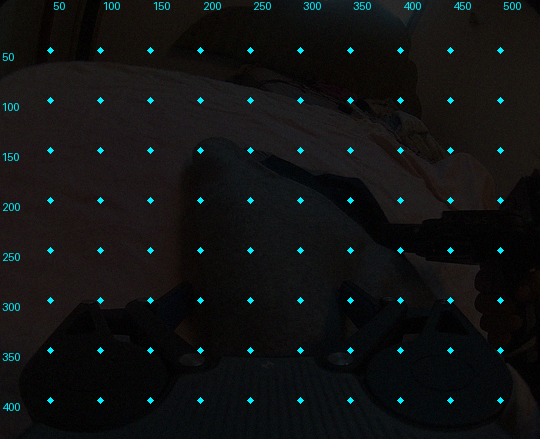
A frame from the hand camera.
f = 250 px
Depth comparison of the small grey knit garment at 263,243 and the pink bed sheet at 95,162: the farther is the pink bed sheet.
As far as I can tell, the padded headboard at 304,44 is 115.0 cm from the camera.
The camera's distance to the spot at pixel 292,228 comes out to 15.0 cm.
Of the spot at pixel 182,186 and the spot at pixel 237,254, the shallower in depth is the spot at pixel 237,254.
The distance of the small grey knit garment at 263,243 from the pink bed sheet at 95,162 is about 18.2 cm.
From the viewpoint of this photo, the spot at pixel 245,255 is 12.7 cm away.
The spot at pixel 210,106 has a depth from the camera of 37.7 cm.
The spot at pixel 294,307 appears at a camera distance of 11.2 cm.
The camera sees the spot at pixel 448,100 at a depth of 161.7 cm.
